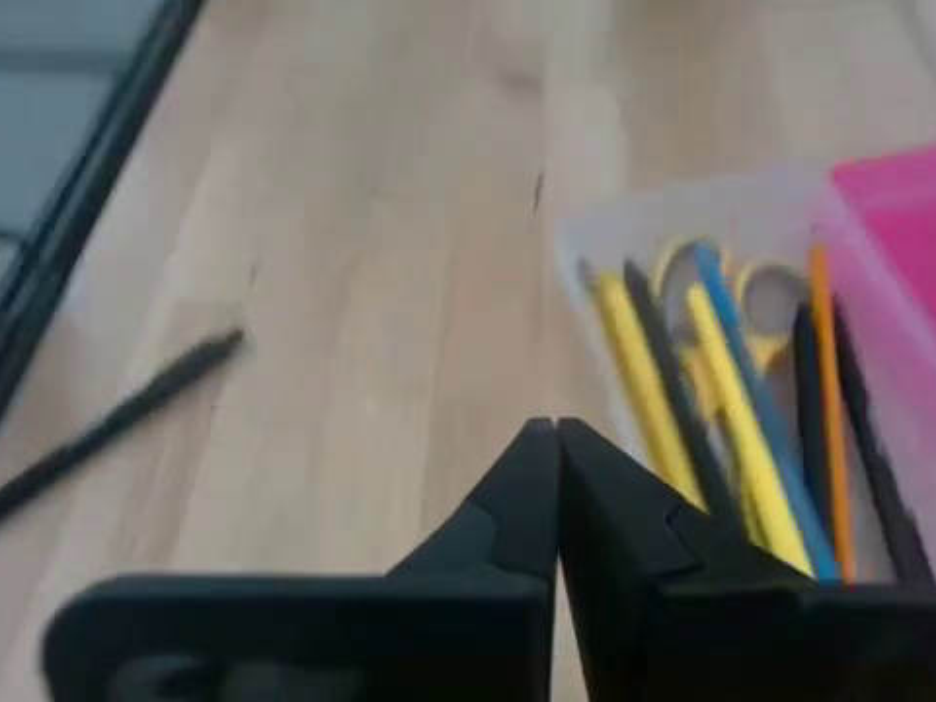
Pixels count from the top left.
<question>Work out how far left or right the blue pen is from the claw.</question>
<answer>0.106 m to the right or so.</answer>
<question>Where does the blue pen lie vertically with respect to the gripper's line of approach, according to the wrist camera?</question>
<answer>That's 0.090 m down, gripper frame.</answer>
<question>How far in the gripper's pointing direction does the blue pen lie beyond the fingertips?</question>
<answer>I'd say 0.091 m.</answer>
